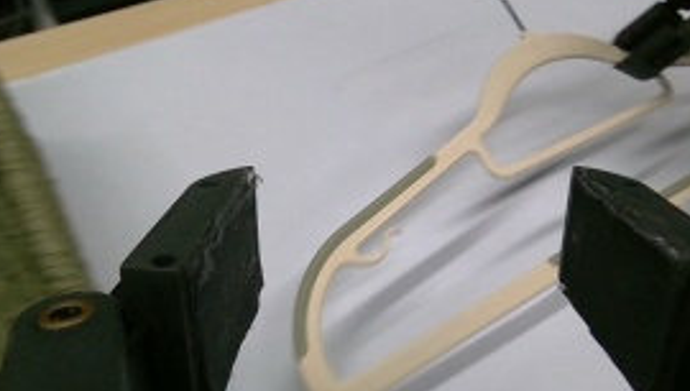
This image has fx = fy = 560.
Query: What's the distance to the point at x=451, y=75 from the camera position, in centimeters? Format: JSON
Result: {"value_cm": 42.7}
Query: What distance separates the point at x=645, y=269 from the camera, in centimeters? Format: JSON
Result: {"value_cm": 7.9}
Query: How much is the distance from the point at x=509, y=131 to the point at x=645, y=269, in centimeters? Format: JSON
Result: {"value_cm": 31.5}
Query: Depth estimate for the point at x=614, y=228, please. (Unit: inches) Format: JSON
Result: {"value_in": 3.4}
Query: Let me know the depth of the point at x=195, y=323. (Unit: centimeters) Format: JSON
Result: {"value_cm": 7.6}
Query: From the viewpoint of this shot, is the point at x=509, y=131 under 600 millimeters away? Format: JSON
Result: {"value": true}
